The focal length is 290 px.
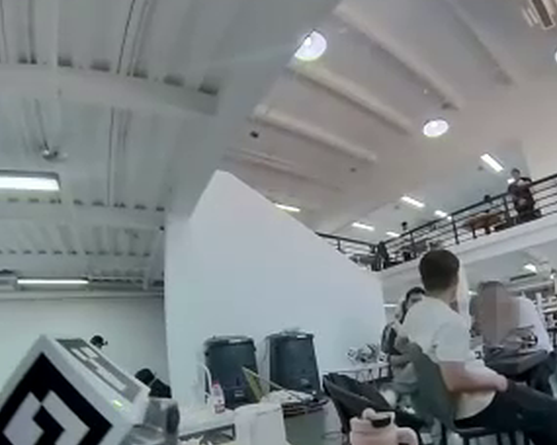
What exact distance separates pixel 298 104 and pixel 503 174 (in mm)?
5278

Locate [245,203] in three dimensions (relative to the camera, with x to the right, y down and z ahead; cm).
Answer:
(-45.5, -26.0, 420.8)

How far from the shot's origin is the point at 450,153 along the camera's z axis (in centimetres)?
641.8

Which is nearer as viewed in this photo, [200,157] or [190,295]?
[200,157]

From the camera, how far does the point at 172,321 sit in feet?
9.451

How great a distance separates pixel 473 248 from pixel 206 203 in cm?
522.1

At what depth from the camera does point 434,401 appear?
1.013 metres

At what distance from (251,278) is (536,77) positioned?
6.730m

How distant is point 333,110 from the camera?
6.431 metres

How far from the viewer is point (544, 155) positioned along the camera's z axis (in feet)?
15.275

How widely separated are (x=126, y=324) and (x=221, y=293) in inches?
98.08

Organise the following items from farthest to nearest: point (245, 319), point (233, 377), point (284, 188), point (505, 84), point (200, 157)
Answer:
point (284, 188) > point (505, 84) > point (245, 319) > point (233, 377) > point (200, 157)

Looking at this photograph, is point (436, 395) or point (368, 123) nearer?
point (436, 395)

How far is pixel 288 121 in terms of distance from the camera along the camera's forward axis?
6413mm

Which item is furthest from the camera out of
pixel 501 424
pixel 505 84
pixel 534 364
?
pixel 505 84

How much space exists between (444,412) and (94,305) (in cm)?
533.5

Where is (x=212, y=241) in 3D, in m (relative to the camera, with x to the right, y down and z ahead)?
(-0.795, 0.204, 3.599)

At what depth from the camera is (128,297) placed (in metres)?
4.949

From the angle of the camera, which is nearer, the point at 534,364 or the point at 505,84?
the point at 534,364

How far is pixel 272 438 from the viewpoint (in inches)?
25.39

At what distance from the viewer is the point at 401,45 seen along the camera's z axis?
502.4cm

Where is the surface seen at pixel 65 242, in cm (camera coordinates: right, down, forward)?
(-316.4, 13.1, 411.4)

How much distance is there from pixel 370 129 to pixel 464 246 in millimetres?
3452
